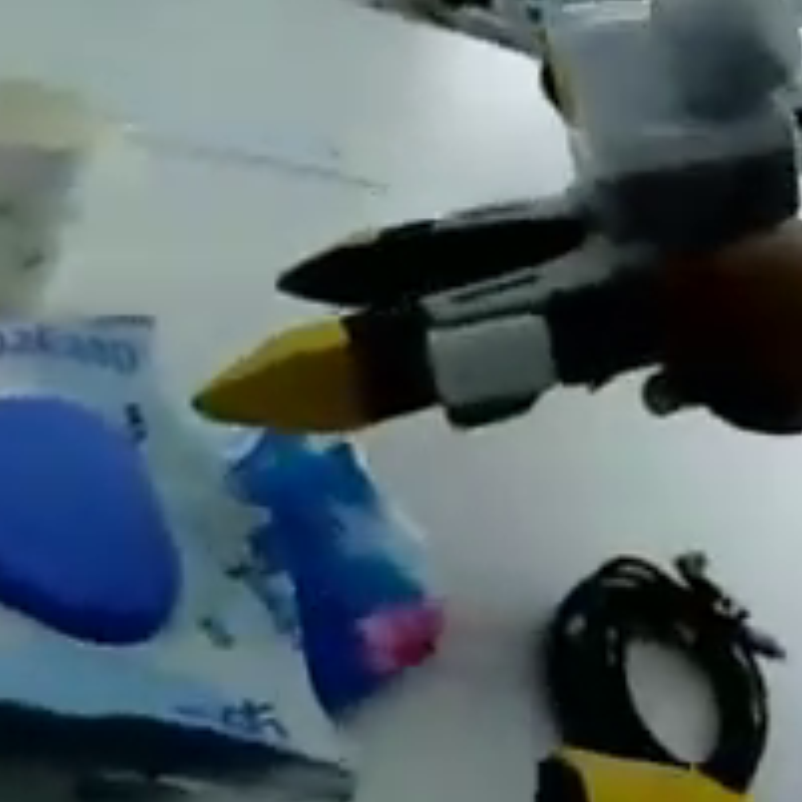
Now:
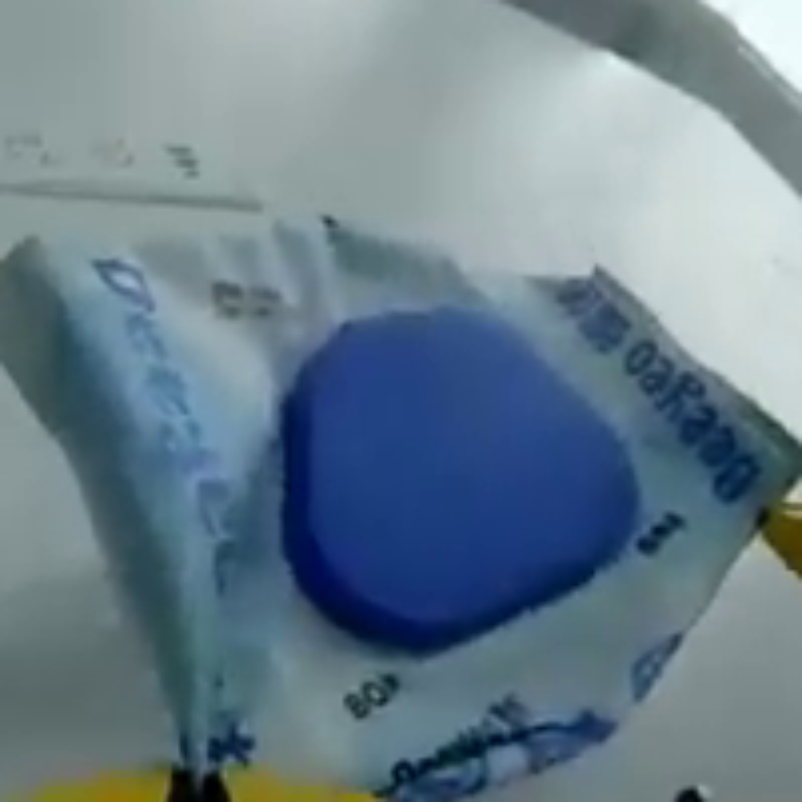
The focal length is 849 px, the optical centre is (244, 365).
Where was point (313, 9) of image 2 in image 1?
[461, 77]
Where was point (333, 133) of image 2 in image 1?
[453, 140]
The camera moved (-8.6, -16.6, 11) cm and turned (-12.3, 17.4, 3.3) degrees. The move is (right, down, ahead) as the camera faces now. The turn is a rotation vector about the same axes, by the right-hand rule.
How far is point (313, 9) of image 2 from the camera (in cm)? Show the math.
Match in image 1: (461, 77)
Lens distortion: too large to triangulate
Depth: about 56.4 cm
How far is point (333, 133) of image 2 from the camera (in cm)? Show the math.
Match in image 1: (453, 140)
Lens distortion: too large to triangulate
Depth: about 44.9 cm
